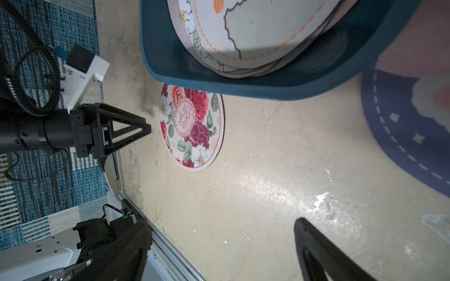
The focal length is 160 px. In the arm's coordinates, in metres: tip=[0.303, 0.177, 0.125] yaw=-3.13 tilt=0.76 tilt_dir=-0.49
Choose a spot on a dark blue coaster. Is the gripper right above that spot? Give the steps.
Dark blue coaster: at (402, 126)
Going straight down, the gripper lands at: (287, 176)
Gap right in the image ≈ 0.083 m
Gap up in the image ≈ 0.058 m
Image right, in the arm's axes = (cos(yaw), sin(yaw)) = (cos(-3.13), sin(-3.13)) = (-1.000, -0.012)
Image up, in the arm's axes = (-sin(yaw), cos(yaw)) = (0.012, -1.000)
Move = gap right × image right + gap up × image up = 0.083 × (-1.000, -0.012) + 0.058 × (0.012, -1.000) = (-0.082, -0.059) m
Goal = tip + move = (0.303, 0.177) + (-0.082, -0.059) = (0.221, 0.118) m
Length of the move = √((-0.082)² + (-0.059)²) = 0.101 m
Lined up (within 0.02 m)? 0.101 ≥ 0.02, so no
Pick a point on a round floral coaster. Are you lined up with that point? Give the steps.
Round floral coaster: at (192, 129)
Going straight down, the gripper lands at: (287, 176)
Gap right in the image ≈ -0.167 m
Gap up in the image ≈ 0.044 m
Image right, in the arm's axes = (cos(yaw), sin(yaw)) = (cos(-3.13), sin(-3.13)) = (-1.000, -0.012)
Image up, in the arm's axes = (-sin(yaw), cos(yaw)) = (0.012, -1.000)
Move = gap right × image right + gap up × image up = -0.167 × (-1.000, -0.012) + 0.044 × (0.012, -1.000) = (0.168, -0.042) m
Goal = tip + move = (0.303, 0.177) + (0.168, -0.042) = (0.471, 0.135) m
Length of the move = √(0.168² + (-0.042)²) = 0.173 m
Lined up (within 0.02 m)? 0.173 ≥ 0.02, so no
